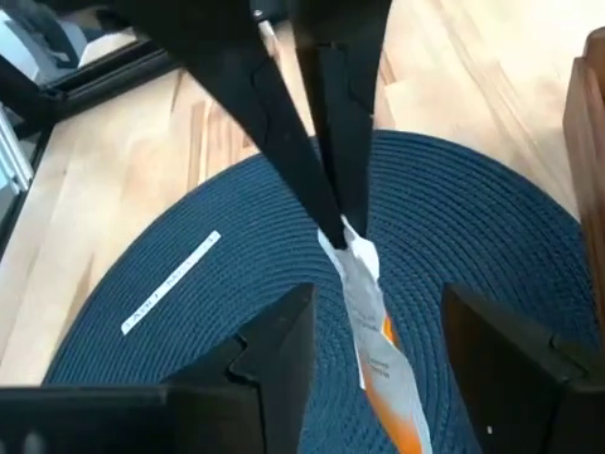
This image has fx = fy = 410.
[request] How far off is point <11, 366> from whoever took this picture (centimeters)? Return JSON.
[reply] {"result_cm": 33.7}
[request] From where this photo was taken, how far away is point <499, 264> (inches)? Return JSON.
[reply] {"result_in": 8.4}
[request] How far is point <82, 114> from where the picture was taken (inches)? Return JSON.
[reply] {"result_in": 20.7}
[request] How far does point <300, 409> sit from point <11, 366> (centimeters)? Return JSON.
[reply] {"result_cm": 34.2}
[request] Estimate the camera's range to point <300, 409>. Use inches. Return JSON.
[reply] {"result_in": 3.5}
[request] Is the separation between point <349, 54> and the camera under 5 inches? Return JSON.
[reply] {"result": true}
